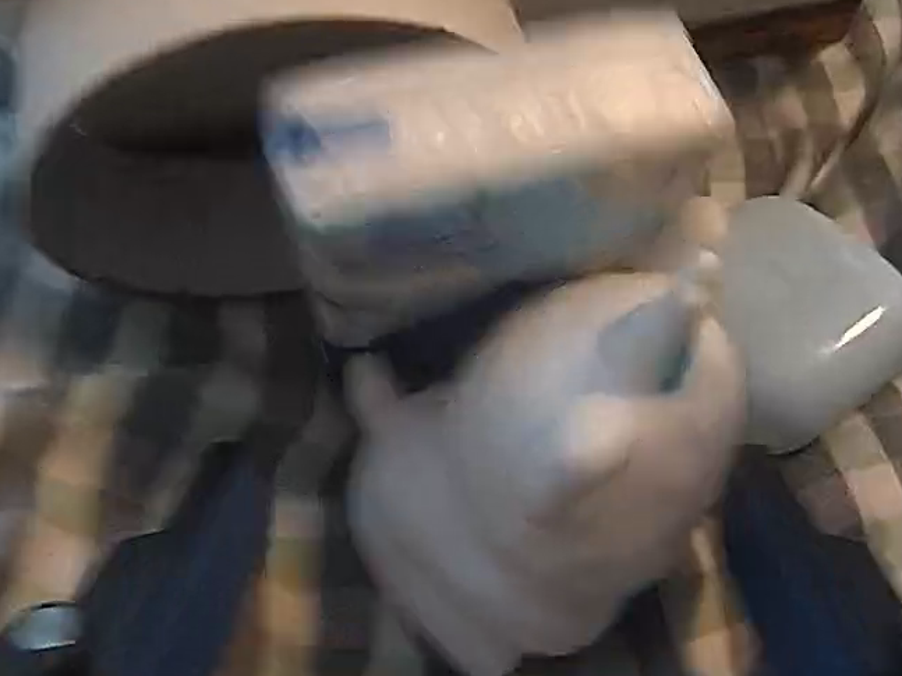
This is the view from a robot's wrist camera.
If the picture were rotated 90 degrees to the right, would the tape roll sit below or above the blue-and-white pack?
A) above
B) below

A

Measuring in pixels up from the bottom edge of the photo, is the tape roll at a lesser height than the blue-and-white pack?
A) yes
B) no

B

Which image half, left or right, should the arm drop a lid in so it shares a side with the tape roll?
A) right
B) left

B

